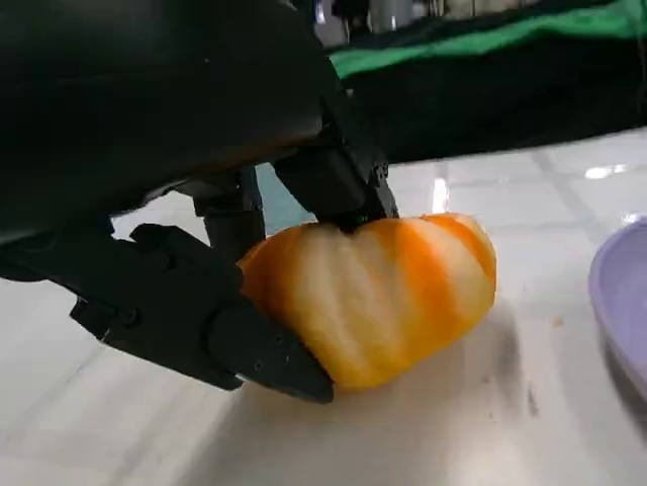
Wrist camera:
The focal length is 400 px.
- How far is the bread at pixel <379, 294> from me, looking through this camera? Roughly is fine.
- Roughly 13 cm.
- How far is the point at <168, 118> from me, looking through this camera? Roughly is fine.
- Roughly 6 cm.
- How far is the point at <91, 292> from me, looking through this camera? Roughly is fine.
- Roughly 8 cm.
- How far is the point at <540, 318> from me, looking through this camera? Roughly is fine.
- Roughly 17 cm.
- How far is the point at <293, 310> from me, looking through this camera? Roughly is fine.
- Roughly 12 cm.
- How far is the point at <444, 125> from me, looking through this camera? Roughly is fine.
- Roughly 60 cm.
